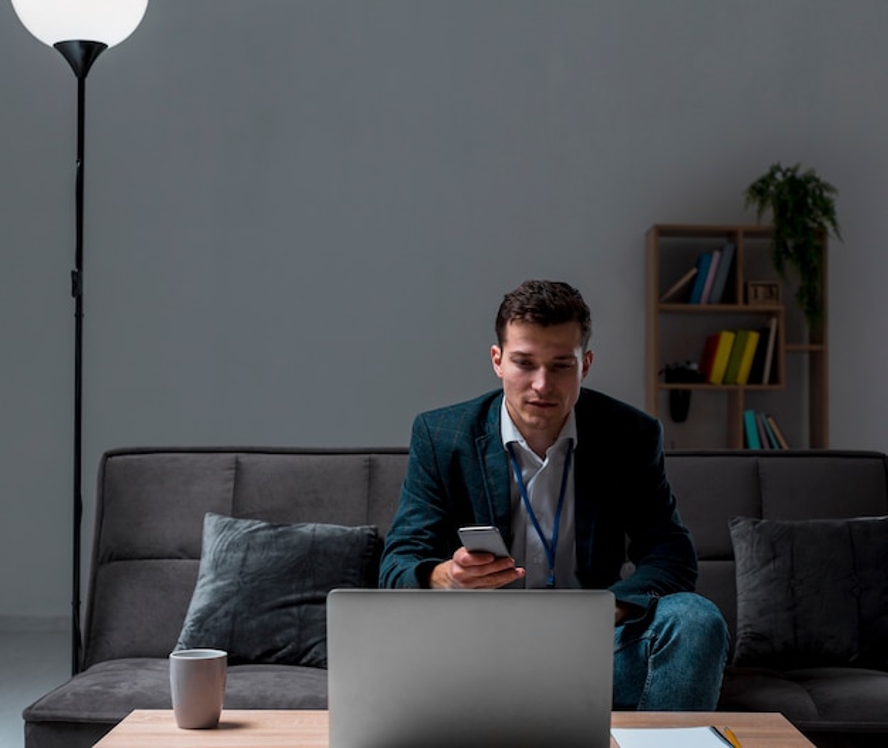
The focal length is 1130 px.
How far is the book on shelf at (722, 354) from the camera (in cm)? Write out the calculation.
Opposite edges: (727, 330), (713, 384)
Physical span ≈ 23.1 cm
Apparent span = sqrt((727 - 713)^2 + (384 - 330)^2) = 56 px
Distance = focal length * physical span / apparent span = 1130 * 23.1 / 56 = 466.1 cm
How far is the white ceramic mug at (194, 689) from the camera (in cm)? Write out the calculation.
Opposite edges: (198, 649), (198, 729)
Physical span ≈ 11.1 cm
Apparent span = 729 - 649 = 80 px
Distance = focal length * physical span / apparent span = 1130 * 11.1 / 80 = 156.8 cm
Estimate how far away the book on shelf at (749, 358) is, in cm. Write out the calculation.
Opposite edges: (754, 330), (741, 385)
Physical span ≈ 23.6 cm
Apparent span = sqrt((754 - 741)^2 + (385 - 330)^2) = 57 px
Distance = focal length * physical span / apparent span = 1130 * 23.6 / 57 = 467.9 cm
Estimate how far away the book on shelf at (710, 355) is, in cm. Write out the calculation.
Opposite edges: (713, 333), (705, 382)
Physical span ≈ 20.7 cm
Apparent span = sqrt((713 - 705)^2 + (382 - 333)^2) = 50 px
Distance = focal length * physical span / apparent span = 1130 * 20.7 / 50 = 467.8 cm
